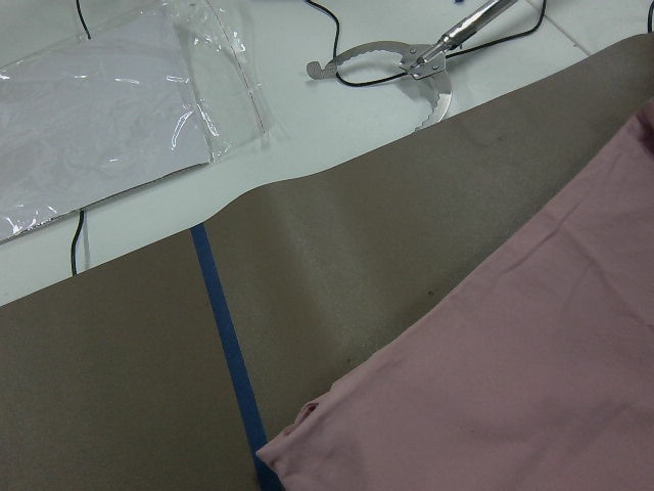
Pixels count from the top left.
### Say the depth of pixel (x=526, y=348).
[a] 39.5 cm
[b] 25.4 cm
[b] 25.4 cm

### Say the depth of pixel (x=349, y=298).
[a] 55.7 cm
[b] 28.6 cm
[b] 28.6 cm

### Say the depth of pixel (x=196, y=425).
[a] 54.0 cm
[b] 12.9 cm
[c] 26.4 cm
[c] 26.4 cm

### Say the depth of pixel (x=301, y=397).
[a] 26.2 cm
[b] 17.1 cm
[a] 26.2 cm

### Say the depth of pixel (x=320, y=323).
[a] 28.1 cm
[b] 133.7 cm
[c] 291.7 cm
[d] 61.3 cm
[a] 28.1 cm

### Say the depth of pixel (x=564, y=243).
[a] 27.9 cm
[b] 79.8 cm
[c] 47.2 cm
[a] 27.9 cm

